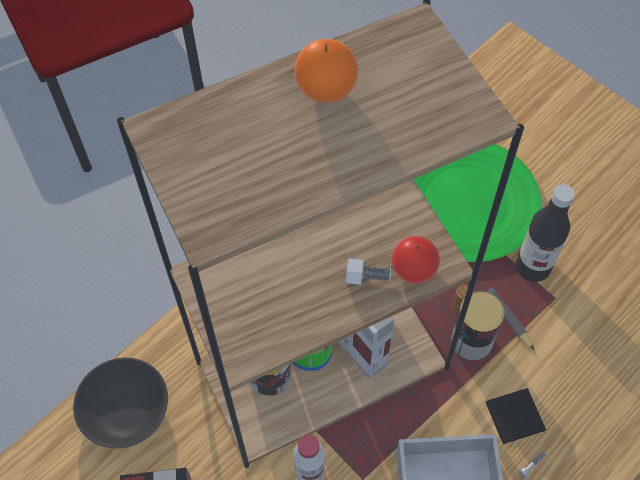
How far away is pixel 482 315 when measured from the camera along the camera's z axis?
1384 millimetres

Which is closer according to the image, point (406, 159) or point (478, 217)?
point (406, 159)

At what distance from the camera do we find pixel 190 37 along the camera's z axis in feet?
8.15

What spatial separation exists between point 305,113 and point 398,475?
0.68 metres

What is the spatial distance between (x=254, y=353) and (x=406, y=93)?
15.30 inches

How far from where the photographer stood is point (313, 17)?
3017 mm

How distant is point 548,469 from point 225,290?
1.911 ft

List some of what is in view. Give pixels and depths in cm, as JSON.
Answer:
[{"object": "bottle", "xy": [309, 459], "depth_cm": 128.8}, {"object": "can", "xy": [479, 326], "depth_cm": 137.5}]

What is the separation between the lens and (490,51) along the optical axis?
1.79 meters

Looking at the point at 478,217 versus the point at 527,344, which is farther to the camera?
the point at 478,217

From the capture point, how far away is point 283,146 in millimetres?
902

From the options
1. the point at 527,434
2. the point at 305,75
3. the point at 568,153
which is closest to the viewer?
the point at 305,75

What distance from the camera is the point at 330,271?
119.0 cm

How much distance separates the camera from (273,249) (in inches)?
47.51

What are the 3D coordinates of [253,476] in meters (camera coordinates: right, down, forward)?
(-0.100, 0.354, 1.392)

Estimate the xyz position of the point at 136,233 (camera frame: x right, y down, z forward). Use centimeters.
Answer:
(-51.9, -1.8, 262.7)

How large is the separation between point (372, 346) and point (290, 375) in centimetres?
15.9

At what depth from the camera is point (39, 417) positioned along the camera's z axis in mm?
2366
